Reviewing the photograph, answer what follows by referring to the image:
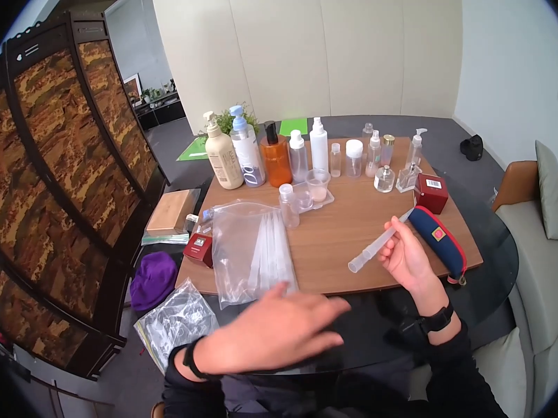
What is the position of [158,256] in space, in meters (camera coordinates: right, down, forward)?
(-0.335, 0.134, 0.519)

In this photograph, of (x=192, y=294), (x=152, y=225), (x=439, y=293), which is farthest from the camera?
(x=152, y=225)

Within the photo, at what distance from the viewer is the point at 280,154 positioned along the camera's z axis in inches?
21.88

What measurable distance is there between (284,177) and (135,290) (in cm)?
51.1

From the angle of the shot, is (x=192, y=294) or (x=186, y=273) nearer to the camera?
(x=192, y=294)

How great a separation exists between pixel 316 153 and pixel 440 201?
35.1 centimetres

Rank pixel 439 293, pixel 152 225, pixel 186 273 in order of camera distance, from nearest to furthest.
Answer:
pixel 439 293 < pixel 186 273 < pixel 152 225

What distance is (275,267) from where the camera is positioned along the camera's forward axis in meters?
0.42

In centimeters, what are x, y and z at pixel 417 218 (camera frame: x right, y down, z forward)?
(31.2, 2.5, 41.2)

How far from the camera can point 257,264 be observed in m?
0.43

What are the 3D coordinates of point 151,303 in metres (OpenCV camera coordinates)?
(-0.312, 0.233, 0.418)

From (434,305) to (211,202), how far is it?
24.05 inches

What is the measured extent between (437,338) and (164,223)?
2.255 ft

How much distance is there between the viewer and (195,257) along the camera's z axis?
0.44 metres

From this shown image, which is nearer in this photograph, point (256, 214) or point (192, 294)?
point (192, 294)

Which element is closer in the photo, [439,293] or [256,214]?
[439,293]

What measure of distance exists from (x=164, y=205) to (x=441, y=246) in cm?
74.0

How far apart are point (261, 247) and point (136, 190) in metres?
1.32

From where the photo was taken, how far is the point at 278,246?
46.0 cm

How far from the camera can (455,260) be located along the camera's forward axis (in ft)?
1.07

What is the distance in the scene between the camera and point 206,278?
459mm

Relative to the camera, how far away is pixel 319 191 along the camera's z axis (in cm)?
54.6

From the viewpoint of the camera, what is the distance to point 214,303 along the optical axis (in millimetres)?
412
